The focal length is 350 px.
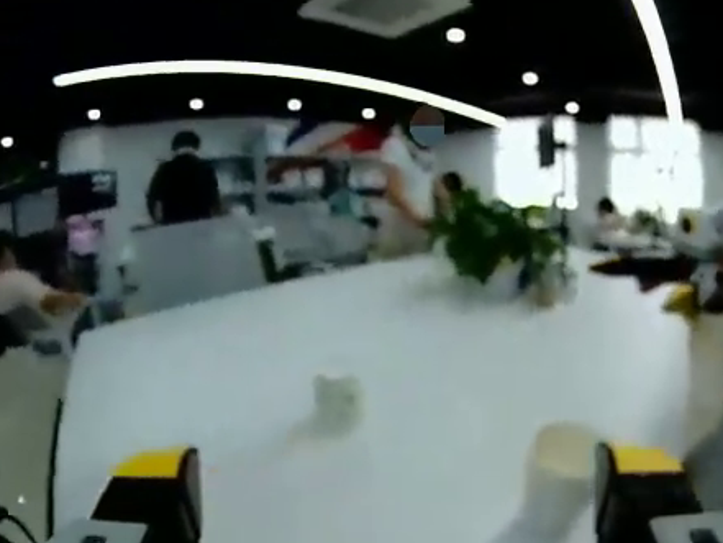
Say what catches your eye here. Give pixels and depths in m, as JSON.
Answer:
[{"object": "larger cup", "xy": [558, 465], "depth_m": 0.193}, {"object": "potted plant", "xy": [489, 235], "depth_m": 0.822}, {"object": "smaller cup", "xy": [336, 399], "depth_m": 0.405}]

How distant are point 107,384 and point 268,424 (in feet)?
1.229

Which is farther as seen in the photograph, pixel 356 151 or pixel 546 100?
pixel 356 151

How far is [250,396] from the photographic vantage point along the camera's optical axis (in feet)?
1.652

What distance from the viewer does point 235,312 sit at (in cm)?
91.9

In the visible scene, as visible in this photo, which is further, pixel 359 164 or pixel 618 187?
pixel 359 164

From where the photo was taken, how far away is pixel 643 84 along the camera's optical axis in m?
2.908

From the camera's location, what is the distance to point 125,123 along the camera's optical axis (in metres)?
3.804

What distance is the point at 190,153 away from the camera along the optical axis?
214.5 centimetres

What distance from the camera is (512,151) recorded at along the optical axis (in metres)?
5.415

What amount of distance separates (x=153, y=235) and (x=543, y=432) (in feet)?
3.750

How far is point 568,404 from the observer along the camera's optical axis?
41.8 centimetres

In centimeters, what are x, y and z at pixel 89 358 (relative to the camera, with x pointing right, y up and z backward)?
(-65.3, -18.6, -62.4)

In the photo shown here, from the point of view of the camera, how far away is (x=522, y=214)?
856 mm

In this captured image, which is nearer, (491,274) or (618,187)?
(491,274)

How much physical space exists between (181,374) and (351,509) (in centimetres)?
43.5

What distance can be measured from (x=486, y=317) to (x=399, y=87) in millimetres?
4454

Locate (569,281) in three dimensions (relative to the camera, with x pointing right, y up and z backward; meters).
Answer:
(0.587, -0.018, -0.864)
